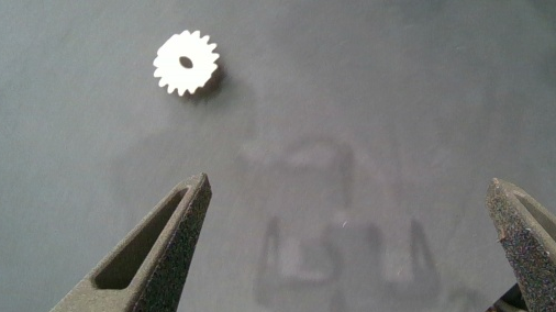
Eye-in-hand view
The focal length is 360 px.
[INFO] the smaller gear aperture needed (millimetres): 46
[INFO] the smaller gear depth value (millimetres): 253
